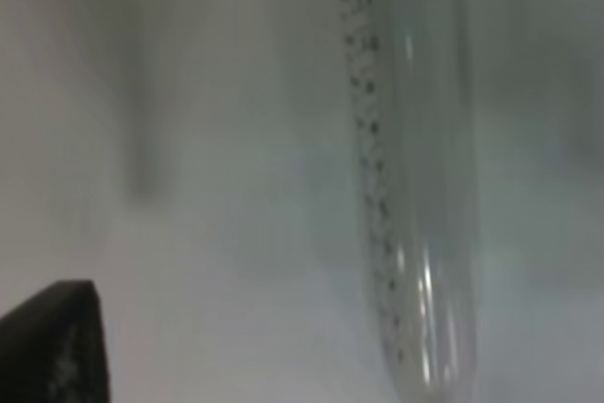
To face the test tube seen at <401, 138> head-on, the arm should shift in its camera frame up.
